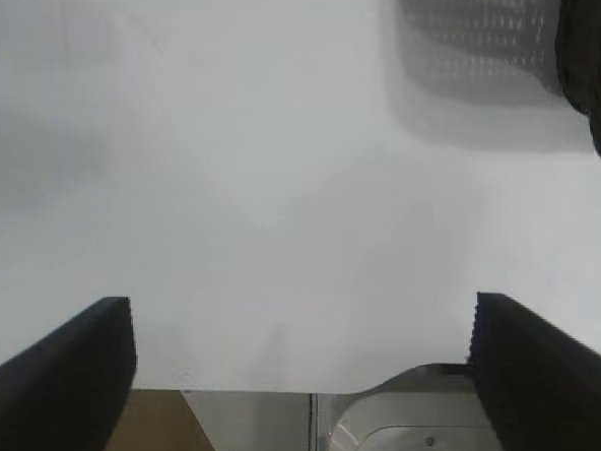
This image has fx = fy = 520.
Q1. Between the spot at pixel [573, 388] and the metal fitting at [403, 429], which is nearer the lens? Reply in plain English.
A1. Of the spot at pixel [573, 388] and the metal fitting at [403, 429], the one nearer the lens is the spot at pixel [573, 388].

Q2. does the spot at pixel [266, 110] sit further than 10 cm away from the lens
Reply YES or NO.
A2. YES

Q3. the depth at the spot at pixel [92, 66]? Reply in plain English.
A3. The camera is separated from the spot at pixel [92, 66] by 26.1 cm.

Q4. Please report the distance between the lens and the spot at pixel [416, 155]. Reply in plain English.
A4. The range from the camera to the spot at pixel [416, 155] is 27.2 cm.

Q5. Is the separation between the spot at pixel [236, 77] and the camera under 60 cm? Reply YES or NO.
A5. YES

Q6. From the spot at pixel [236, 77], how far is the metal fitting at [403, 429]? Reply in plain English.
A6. In the real scene, the spot at pixel [236, 77] and the metal fitting at [403, 429] are separated by 19.9 cm, point to point.

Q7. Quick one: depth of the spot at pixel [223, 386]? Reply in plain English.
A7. The distance between the lens and the spot at pixel [223, 386] is 27.3 cm.

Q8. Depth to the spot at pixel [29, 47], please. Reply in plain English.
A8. The camera is separated from the spot at pixel [29, 47] by 25.9 cm.

